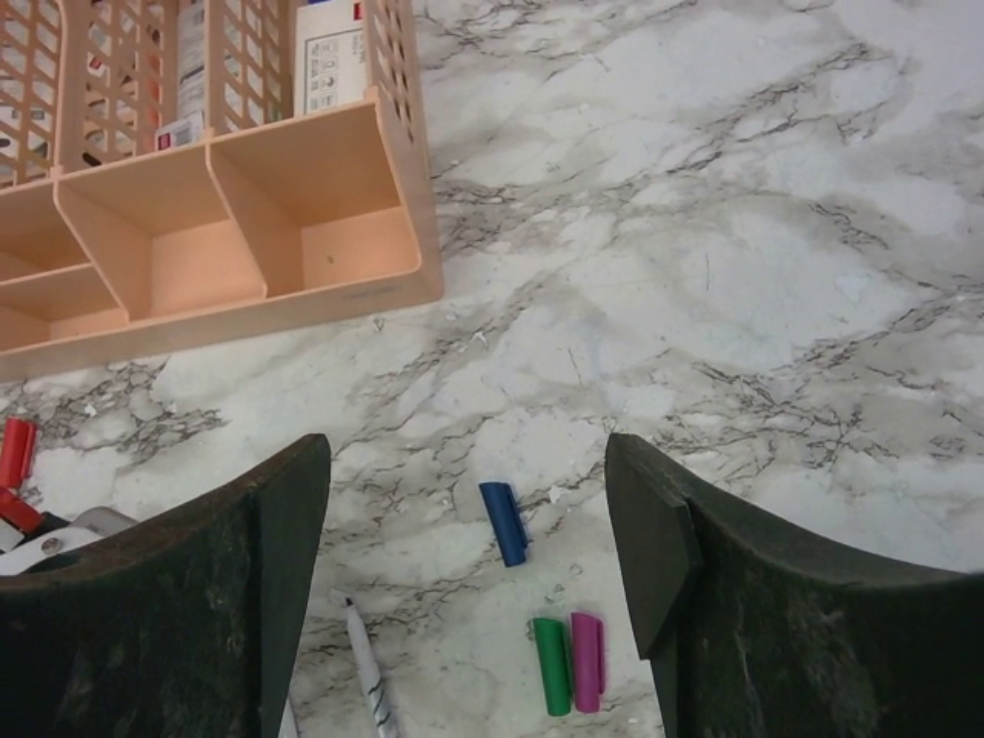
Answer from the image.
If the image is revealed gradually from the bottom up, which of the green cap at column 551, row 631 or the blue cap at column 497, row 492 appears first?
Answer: The green cap
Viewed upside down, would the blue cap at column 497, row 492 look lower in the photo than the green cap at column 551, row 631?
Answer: Yes
